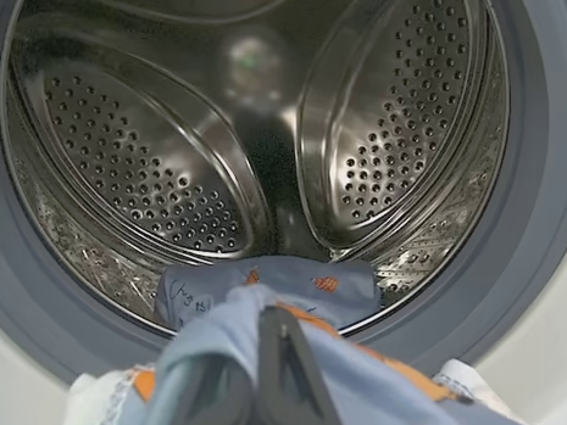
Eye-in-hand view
<question>What's the depth of the steel drum @ (x=250, y=99) in this frame?
A. 99.2 cm B. 58.0 cm</question>
<answer>B.</answer>
<question>Depth estimate for the spot at (x=228, y=147), please.
A. 12.9 cm B. 6.0 cm C. 27.9 cm D. 60.3 cm</question>
<answer>D.</answer>
<question>What distance is the spot at (x=120, y=54) from the camera at?
A. 499.1 cm B. 55.8 cm C. 115.9 cm D. 240.5 cm</question>
<answer>B.</answer>
<question>Along the viewing direction, how far away is the spot at (x=304, y=155)?
A. 129.0 cm B. 60.3 cm</question>
<answer>B.</answer>
<question>please estimate depth for the spot at (x=485, y=236)
A. 33.5 cm B. 53.0 cm</question>
<answer>A.</answer>
